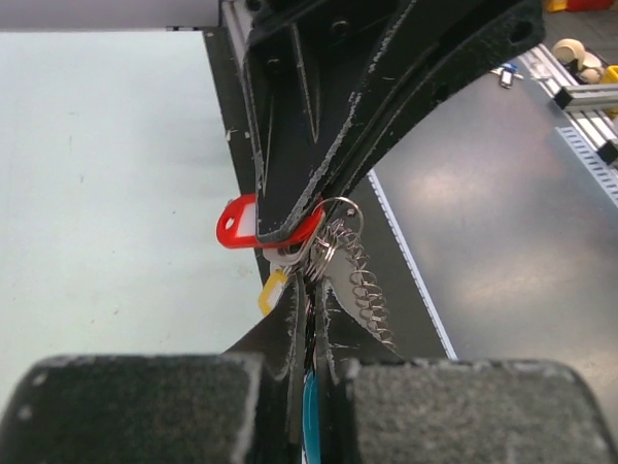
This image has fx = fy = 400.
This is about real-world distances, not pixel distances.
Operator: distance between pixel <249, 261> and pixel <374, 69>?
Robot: 31.4 cm
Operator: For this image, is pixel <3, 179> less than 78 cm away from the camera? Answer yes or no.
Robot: yes
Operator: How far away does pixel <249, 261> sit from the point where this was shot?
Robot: 41.6 cm
